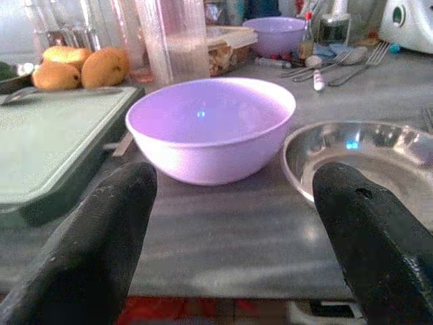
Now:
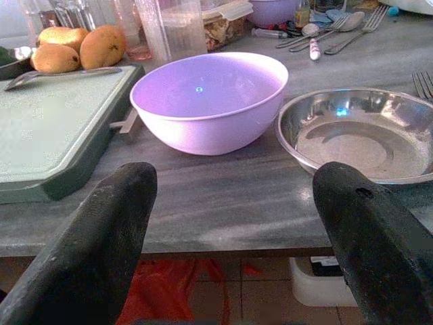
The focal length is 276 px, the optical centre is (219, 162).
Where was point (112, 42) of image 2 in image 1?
[115, 63]
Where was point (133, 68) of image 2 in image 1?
[134, 90]
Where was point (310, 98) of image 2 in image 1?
[317, 129]
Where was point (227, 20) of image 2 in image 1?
[231, 48]
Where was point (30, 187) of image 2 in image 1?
[6, 212]
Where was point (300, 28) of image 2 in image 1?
[304, 59]
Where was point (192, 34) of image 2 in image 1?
[196, 59]
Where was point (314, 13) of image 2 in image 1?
[318, 46]
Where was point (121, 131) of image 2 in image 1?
[114, 154]
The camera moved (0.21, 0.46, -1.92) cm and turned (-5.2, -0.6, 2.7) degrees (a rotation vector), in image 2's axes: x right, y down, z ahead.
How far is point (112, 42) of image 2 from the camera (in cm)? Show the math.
Match in image 1: (115, 63)
Lens distortion: small
Corrected for the turn = (115, 63) rotated by (5.2, 0.6, -2.7) degrees = (109, 39)
Parallax in x = 109 - 112 = -3 px, too small to triangulate
Estimated depth ~ 49.5 cm
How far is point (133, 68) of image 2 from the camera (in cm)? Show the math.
Match in image 1: (134, 90)
Lens distortion: small
Corrected for the turn = (134, 90) rotated by (5.2, 0.6, -2.7) degrees = (131, 67)
Parallax in x = 131 - 133 = -2 px, too small to triangulate
Estimated depth ~ 43.0 cm
